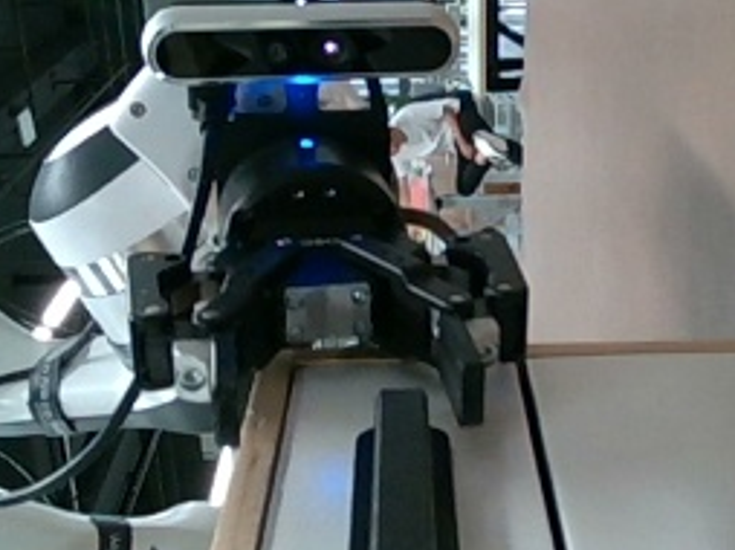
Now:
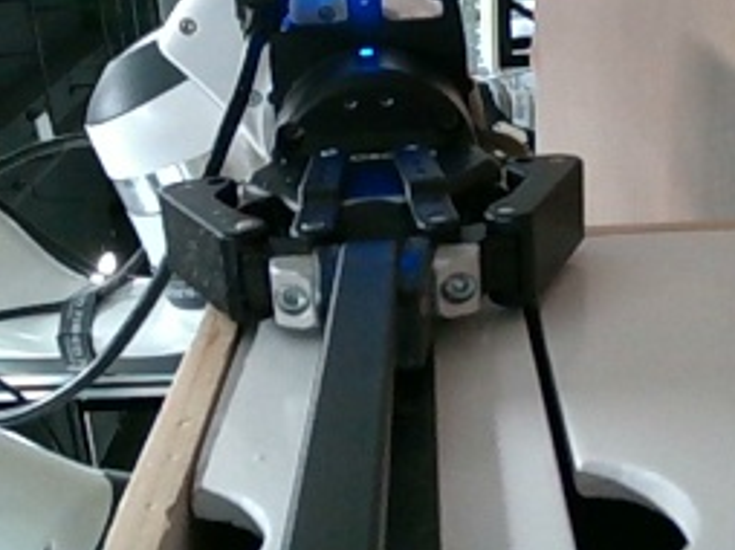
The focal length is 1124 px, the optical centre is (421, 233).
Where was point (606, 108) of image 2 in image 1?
[594, 174]
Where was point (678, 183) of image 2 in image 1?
[662, 266]
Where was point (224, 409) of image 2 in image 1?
[270, 539]
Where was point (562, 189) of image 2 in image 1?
moved
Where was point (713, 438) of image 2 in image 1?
out of view
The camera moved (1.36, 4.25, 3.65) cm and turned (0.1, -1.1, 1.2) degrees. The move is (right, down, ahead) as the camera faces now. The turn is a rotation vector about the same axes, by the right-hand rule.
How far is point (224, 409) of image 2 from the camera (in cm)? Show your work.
Same point in image 1: (270, 539)
Lens distortion: small
Without the rotation = (270, 539) rotated by (-0.1, 1.1, -1.2) degrees = (298, 543)
Shift in y = 543 - 409 = 134 px
Pixels from centre = 543 - 233 = 310 px
Depth = (focal length * move down - pixels from centre * move ahead) / shift = (1124 * 4.25 - 310 * 3.65) / 134 = (4777 - 1131.5) / 134 = 3645.5 / 134 = 27.2 cm
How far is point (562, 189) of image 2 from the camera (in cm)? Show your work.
Same point in image 1: it moved, so can't triangulate
Depth by eye ≈ 30.9 cm
